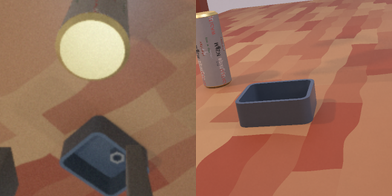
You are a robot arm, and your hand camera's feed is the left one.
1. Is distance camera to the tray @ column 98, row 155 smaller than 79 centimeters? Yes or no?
yes
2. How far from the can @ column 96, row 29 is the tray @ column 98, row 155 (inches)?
approx. 10.8 inches
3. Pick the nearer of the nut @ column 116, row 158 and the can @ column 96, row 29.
the can
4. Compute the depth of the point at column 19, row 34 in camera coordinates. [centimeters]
approx. 35.9 centimeters
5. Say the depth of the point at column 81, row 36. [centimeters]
approx. 21.1 centimeters
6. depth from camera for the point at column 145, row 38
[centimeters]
approx. 35.1 centimeters
